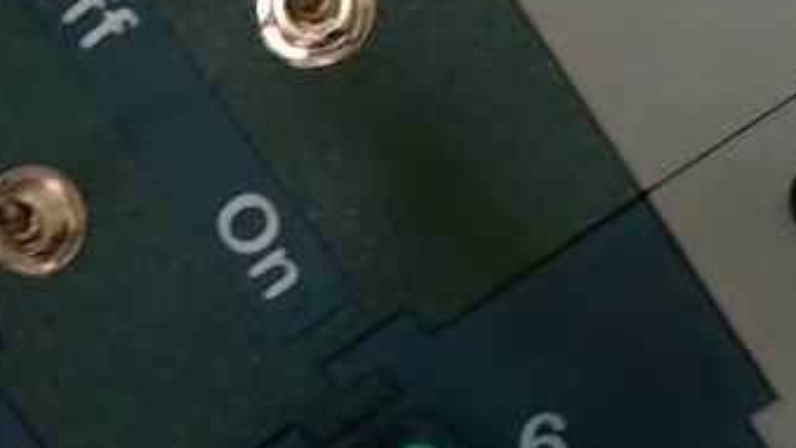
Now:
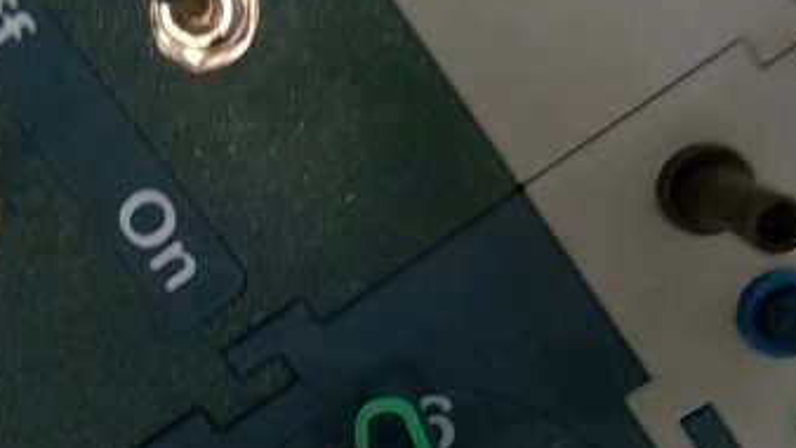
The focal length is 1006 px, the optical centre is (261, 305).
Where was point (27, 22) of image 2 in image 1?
[128, 17]
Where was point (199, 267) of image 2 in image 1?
[301, 275]
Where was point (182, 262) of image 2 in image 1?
[284, 270]
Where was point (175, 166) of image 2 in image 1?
[279, 169]
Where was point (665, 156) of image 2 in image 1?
out of view
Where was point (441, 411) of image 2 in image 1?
[553, 431]
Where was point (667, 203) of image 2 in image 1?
out of view
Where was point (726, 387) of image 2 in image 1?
out of view
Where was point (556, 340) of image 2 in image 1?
[679, 356]
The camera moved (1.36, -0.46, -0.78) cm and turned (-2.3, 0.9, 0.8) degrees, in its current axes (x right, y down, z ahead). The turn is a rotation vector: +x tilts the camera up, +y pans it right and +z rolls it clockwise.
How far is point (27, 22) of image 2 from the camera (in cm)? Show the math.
Same point in image 1: (128, 17)
Lens distortion: small
Corrected for the turn = (128, 17) rotated by (2.3, -0.9, -0.8) degrees = (106, -26)
Disparity in x = 106 - 27 = 79 px
Pixels from centre = 106 - 261 = -155 px
Depth = (focal length * move right - pixels from centre * move ahead) / disparity = (1006 * 1.36 - (-155) * (-0.78)) / 79 = (1368.16 - 120.9) / 79 = 1247.26 / 79 = 15.8 cm
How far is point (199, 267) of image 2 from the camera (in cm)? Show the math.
Same point in image 1: (301, 275)
Lens distortion: small
Corrected for the turn = (301, 275) rotated by (2.3, -0.9, -0.8) degrees = (285, 234)
Disparity in x = 285 - 199 = 86 px
Pixels from centre = 285 - 261 = 24 px
Depth = (focal length * move right - pixels from centre * move ahead) / disparity = (1006 * 1.36 - 24 * (-0.78)) / 86 = (1368.16 - (-18.72)) / 86 = 1386.88 / 86 = 16.1 cm
